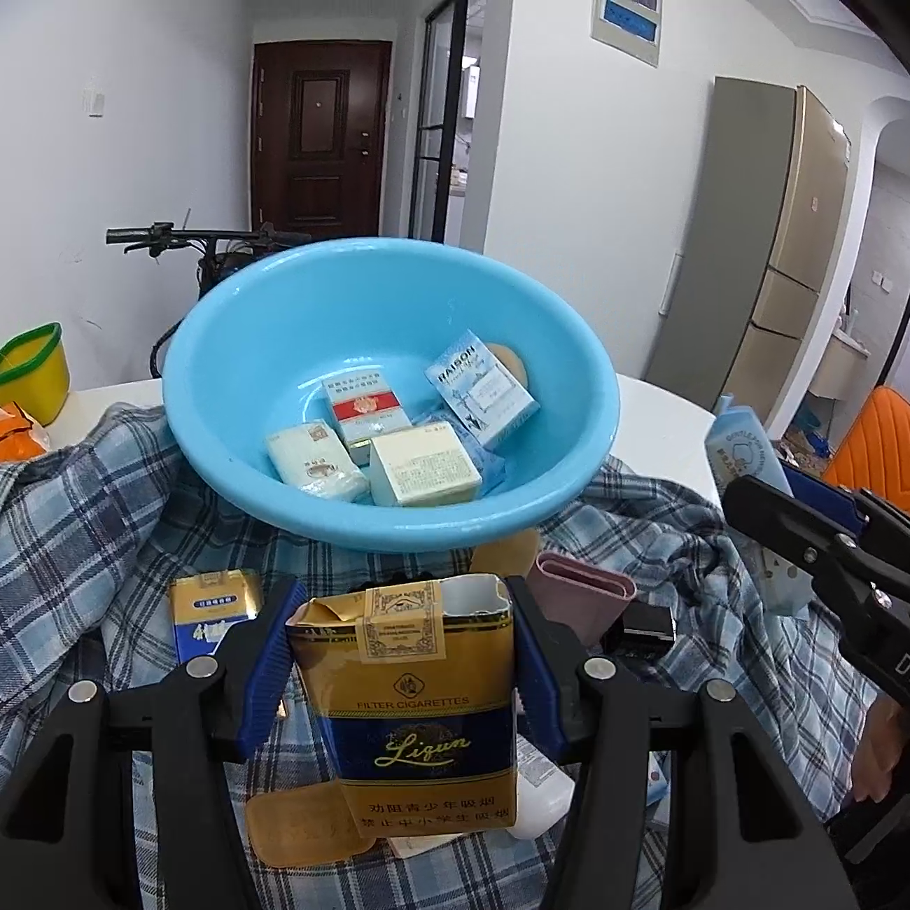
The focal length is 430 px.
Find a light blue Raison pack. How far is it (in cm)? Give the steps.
Location: (483, 400)
Edge pixels: (453, 414), (505, 367)
Size in pixels = √((505 − 453)² + (414 − 367)²) = 70 px
Physical size ≈ 5.7 cm
Distance from the camera = focal length × physical size ÷ size in pixels = 430 × 5.7 ÷ 70 = 35.0 cm
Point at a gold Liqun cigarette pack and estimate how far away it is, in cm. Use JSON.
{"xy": [409, 701], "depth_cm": 9.4}
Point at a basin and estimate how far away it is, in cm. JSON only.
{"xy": [234, 393], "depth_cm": 30.1}
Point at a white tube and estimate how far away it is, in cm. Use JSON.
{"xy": [542, 806], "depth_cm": 14.6}
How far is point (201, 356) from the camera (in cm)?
26.3
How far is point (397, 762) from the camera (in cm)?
9.7
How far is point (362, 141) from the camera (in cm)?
303.2
